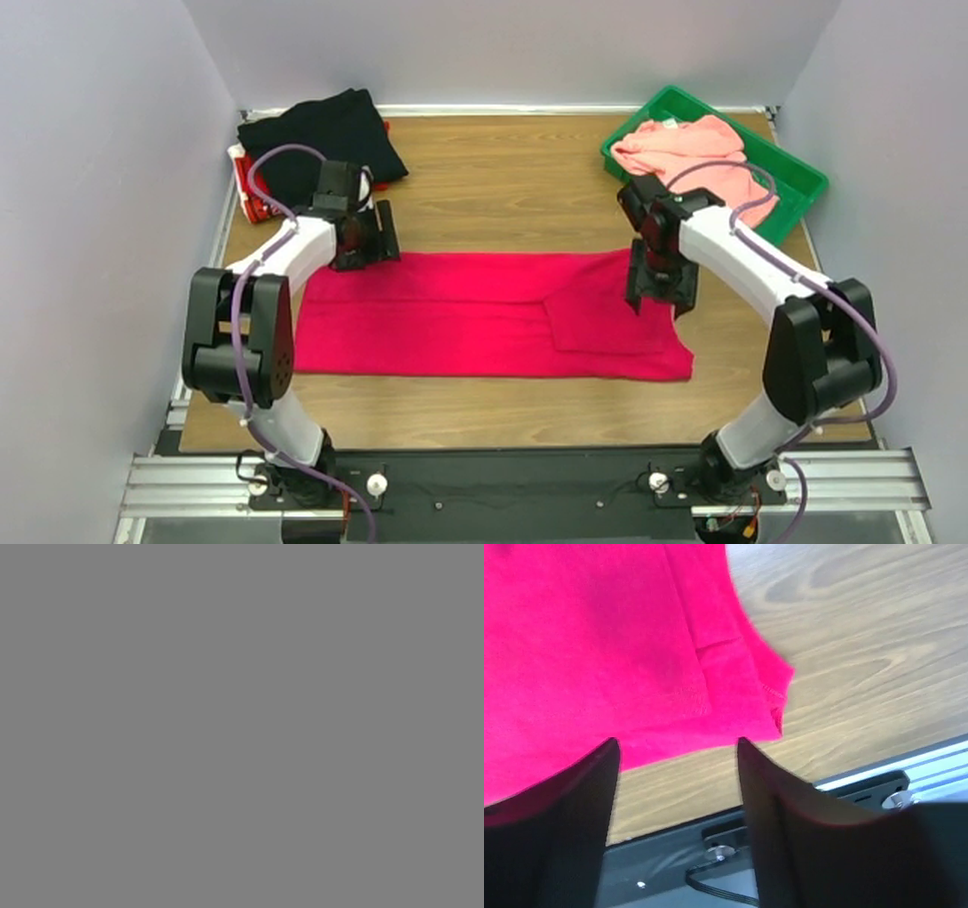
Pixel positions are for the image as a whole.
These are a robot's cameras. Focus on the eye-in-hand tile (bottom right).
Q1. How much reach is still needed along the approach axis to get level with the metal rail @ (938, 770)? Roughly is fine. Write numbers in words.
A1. Eight centimetres

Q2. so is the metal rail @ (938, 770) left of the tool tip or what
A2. No

